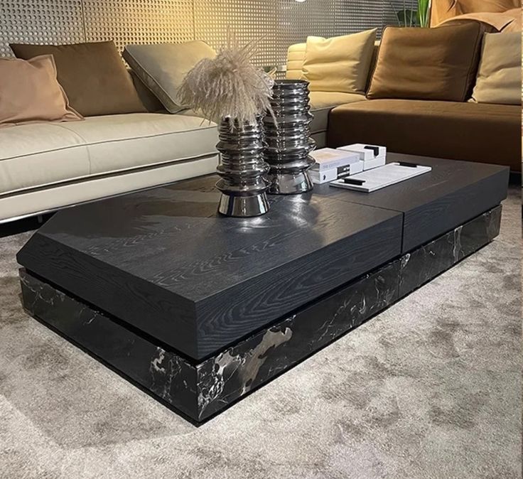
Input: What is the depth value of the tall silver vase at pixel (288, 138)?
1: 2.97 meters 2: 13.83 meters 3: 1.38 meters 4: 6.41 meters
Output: 1: 2.97 meters
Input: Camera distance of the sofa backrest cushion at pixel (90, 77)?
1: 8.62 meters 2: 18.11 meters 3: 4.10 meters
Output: 3: 4.10 meters
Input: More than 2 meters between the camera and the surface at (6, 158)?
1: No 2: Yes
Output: 2: Yes
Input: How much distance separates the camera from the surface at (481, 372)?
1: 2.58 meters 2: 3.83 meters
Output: 1: 2.58 meters
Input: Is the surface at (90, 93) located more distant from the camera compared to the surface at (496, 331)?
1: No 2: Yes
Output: 2: Yes
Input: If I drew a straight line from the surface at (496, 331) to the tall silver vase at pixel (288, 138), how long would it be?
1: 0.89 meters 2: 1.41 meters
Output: 1: 0.89 meters
